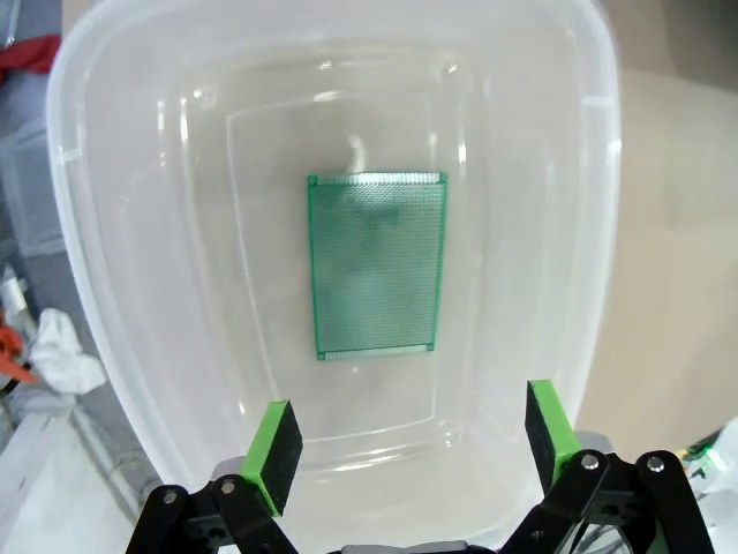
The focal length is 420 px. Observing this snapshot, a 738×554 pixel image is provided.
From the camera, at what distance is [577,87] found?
0.465 feet

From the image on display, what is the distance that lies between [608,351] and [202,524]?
344 mm

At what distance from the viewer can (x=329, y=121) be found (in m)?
0.217

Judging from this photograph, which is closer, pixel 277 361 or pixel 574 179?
pixel 574 179

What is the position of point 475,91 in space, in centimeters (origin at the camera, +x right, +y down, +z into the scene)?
(6.2, -11.1, 22.1)

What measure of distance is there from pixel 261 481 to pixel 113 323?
0.094 m

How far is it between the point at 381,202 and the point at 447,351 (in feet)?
0.389

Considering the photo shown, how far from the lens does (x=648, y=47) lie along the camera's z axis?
21.9 centimetres

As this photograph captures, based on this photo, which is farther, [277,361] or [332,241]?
[277,361]

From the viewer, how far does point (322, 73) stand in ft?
0.674

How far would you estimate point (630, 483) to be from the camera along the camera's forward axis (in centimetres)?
8.5

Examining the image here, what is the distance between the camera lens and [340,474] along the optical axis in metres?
0.327

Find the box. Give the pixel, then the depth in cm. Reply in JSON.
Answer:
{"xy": [69, 151], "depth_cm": 11.6}

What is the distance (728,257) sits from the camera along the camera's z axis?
1.020 ft

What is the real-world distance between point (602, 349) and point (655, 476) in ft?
0.900

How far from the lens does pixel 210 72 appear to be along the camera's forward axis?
0.195m

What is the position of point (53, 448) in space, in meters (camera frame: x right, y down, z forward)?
(-1.056, 0.552, 1.033)

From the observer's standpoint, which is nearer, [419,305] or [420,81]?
[420,81]
